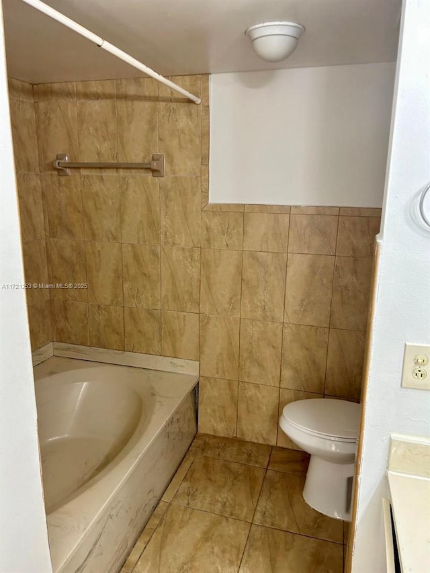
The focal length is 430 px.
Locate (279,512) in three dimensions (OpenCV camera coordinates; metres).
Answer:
(0.31, 1.08, 2.08)

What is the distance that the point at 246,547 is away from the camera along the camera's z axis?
188 centimetres

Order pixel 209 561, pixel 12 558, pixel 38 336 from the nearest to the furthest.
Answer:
pixel 12 558 < pixel 209 561 < pixel 38 336

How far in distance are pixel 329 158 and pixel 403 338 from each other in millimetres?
1280

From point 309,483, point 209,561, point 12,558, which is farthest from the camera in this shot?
point 309,483

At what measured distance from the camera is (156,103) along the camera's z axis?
2.35 m

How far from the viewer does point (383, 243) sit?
1.13 m

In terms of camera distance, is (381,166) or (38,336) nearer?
(381,166)

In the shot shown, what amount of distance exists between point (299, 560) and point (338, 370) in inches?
37.0

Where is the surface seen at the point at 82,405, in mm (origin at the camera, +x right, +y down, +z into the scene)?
(-792, 710, 2590)

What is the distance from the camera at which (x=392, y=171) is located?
1096 millimetres

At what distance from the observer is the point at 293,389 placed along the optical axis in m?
2.46

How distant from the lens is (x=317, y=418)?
207 cm

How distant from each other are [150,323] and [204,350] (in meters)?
0.37

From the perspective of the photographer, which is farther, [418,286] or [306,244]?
[306,244]

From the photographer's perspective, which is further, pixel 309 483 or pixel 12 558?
pixel 309 483

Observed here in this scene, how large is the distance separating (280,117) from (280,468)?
1869mm

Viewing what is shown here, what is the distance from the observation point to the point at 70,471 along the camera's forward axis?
2195 millimetres

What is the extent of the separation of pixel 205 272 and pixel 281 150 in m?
0.78

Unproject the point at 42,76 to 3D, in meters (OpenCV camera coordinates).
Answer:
(-0.94, -1.15, 2.38)

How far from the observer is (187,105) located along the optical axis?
231 centimetres

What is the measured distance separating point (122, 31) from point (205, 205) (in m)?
0.97

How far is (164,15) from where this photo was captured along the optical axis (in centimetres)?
146
